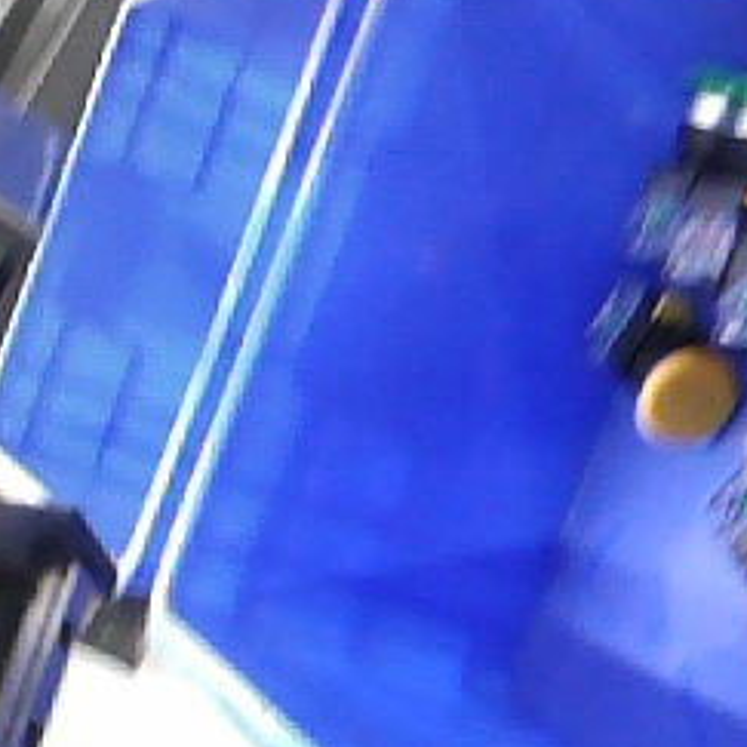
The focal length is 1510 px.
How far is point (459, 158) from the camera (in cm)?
58.4
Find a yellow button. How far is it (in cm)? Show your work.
Pixel: (687, 404)
Edge pixels: (637, 396), (736, 396)
Size in the image = 736 - 637 = 99 px
Actual size ≈ 3.7 cm
Distance = focal length * actual size / size in the image = 1510 * 3.7 / 99 = 56.4 cm
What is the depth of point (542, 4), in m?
0.58
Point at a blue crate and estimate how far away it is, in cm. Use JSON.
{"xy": [468, 604], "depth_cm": 63.4}
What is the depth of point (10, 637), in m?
0.20
